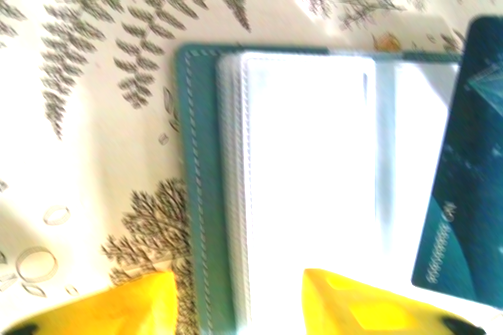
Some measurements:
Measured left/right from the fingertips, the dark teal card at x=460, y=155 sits 6.8cm right.
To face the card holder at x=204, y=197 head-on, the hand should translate 1.0cm left and 1.8cm up.
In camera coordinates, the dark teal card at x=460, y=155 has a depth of 10.0cm.
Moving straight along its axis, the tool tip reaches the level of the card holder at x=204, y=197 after 1.8cm.
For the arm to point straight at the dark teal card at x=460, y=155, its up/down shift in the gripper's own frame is 3.0cm up.
